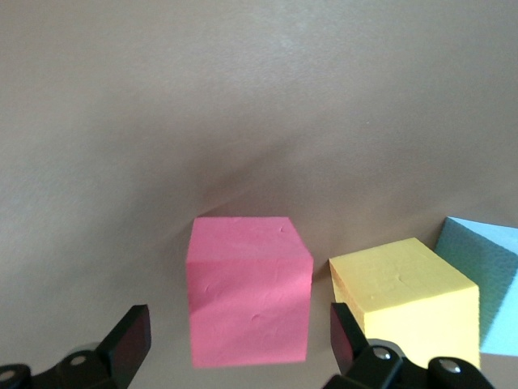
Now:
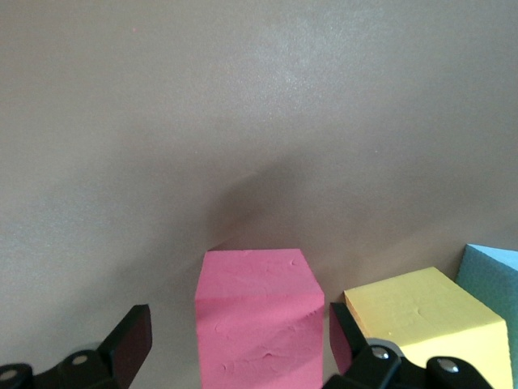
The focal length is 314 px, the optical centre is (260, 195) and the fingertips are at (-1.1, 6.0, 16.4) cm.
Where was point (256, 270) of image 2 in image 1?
[247, 236]
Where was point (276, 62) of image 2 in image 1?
[272, 24]
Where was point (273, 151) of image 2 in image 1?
[265, 118]
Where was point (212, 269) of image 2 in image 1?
[202, 234]
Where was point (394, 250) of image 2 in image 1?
[379, 221]
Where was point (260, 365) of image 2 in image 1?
[248, 326]
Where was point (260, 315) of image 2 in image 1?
[250, 278]
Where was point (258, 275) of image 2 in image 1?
[248, 240]
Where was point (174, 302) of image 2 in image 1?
[163, 267]
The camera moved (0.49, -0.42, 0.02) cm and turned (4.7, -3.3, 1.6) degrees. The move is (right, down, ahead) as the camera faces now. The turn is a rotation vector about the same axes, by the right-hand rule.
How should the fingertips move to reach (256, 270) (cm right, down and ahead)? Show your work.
Match in image 1: (247, 236)
Lens distortion: small, but the point shifts too little to triangulate reliably
Depth ≈ 16.4 cm
Right of the camera = (x - centre x) × depth / focal length = (256 - 260) × 16.4 / 314 = -0.2 cm
Down from the camera = (y - centre y) × depth / focal length = (270 - 195) × 16.4 / 314 = 3.9 cm
Offset = (right, down, depth) - fingertips = (-0.2, 3.9, 16.4) - (-1.1, 6.0, 16.4) = (0.9, -2.1, 0.0) cm
Between the fingers? no
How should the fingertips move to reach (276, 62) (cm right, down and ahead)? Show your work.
Match in image 1: (272, 24)
Lens distortion: small
Without the rotation = (272, 24) rotated by (-4.7, 3.3, -1.6) degrees = (285, 55)
Shift in x = 285 - 276 = 9 px, too small to triangulate
Depth ≈ 17.2 cm
Right of the camera = (x - centre x) × depth / focal length = (276 - 260) × 17.2 / 314 = 0.9 cm
Down from the camera = (y - centre y) × depth / focal length = (62 - 195) × 17.2 / 314 = -7.3 cm
Offset = (right, down, depth) - fingertips = (0.9, -7.3, 17.2) - (-1.1, 6.0, 16.4) = (2.0, -13.3, 0.8) cm
Between the fingers? no
